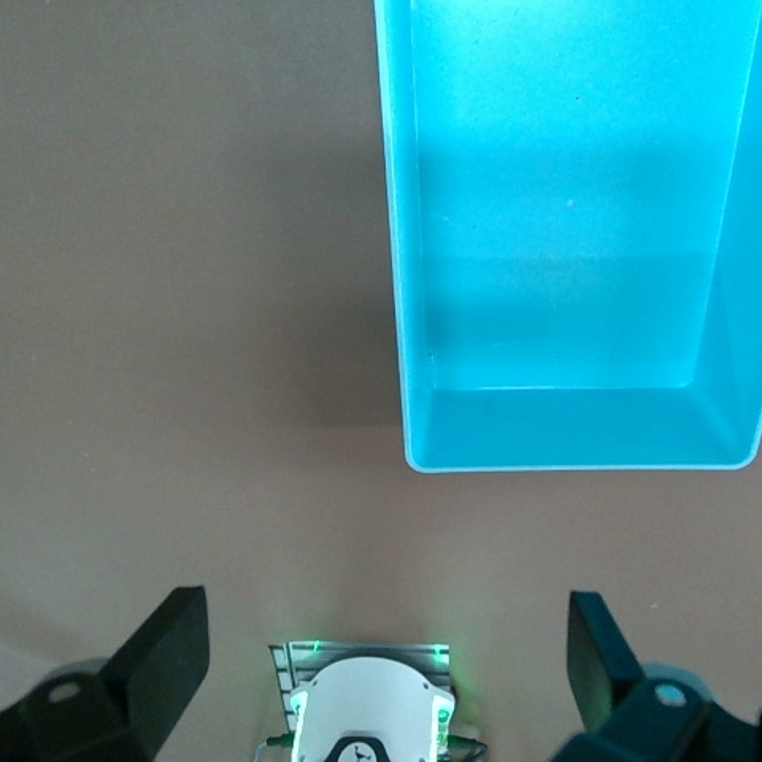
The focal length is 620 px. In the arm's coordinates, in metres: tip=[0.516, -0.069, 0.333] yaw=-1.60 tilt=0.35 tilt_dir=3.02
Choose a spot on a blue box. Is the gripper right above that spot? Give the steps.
Blue box: pixel (608, 165)
Where the gripper would land: (429, 263)
Gap right in the image ≈ 0.125 m
Gap up in the image ≈ 0.071 m
Image right, in the arm's axes = (cos(yaw), sin(yaw)) = (cos(-1.60), sin(-1.60)) = (-0.029, -1.000)
Image up, in the arm's axes = (-sin(yaw), cos(yaw)) = (1.000, -0.029)
Move = gap right * image right + gap up * image up = 0.125 * (-0.029, -1.000) + 0.071 * (1.000, -0.029) = (0.067, -0.127) m
Target = tip + move = (0.516, -0.069) + (0.067, -0.127) = (0.583, -0.196) m
Distance to move = sqrt(0.067^2 + (-0.127)^2) = 0.144 m
Lined up (within 0.02 m)? 0.144 >= 0.02, so no
